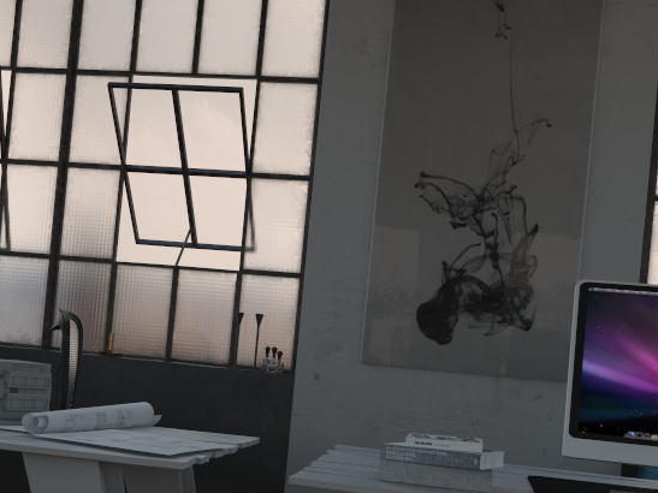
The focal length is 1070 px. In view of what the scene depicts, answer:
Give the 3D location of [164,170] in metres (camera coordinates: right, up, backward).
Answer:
(-0.78, 0.36, -5.04)

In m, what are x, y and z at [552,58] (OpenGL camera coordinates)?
(0.90, 0.76, -4.58)

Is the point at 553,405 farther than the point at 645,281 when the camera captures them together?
No

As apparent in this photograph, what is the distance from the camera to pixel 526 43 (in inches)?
181

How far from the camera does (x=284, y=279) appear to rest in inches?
194

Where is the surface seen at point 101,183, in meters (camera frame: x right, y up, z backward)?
(-1.09, 0.30, -5.09)

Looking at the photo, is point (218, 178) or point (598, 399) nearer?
point (598, 399)

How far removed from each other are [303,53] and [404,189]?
0.91m

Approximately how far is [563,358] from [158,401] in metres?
1.78

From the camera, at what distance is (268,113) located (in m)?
5.04

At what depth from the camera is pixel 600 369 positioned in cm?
286

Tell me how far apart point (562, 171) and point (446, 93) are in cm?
57

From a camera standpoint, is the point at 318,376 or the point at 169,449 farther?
the point at 318,376

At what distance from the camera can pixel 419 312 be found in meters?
4.52

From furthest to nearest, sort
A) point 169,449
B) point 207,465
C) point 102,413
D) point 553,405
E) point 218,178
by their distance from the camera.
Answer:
1. point 218,178
2. point 207,465
3. point 553,405
4. point 102,413
5. point 169,449

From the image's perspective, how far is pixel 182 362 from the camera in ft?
16.1

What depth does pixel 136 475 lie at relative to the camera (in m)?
3.36

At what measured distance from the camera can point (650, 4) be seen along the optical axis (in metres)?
4.58

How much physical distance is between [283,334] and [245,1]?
157 cm

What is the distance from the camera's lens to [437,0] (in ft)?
15.3

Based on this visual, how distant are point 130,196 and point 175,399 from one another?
1063mm

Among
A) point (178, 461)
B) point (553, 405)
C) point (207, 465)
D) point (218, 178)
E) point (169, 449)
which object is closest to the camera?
point (178, 461)

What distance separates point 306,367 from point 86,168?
1500 millimetres
